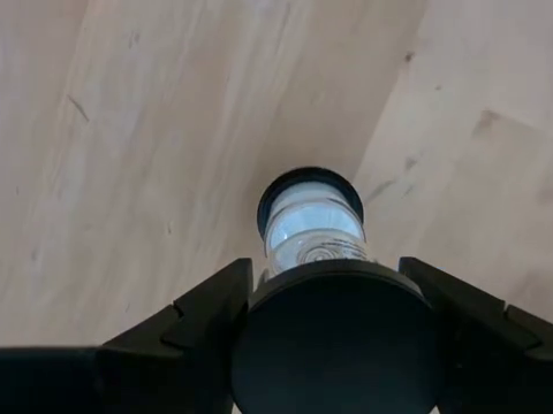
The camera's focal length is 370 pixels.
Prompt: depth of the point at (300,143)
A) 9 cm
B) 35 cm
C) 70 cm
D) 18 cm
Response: D

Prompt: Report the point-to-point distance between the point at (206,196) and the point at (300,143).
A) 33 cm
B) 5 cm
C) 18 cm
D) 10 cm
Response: B

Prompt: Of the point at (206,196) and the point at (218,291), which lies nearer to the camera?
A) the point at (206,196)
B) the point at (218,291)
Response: B

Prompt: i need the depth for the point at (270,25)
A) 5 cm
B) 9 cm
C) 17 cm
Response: C

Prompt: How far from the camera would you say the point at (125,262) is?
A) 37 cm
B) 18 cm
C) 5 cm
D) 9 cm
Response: B

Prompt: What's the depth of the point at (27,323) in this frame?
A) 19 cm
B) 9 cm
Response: A

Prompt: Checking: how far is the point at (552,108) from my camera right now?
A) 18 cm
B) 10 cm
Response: A

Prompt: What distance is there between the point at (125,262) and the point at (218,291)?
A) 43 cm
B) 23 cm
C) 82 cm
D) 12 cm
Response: D

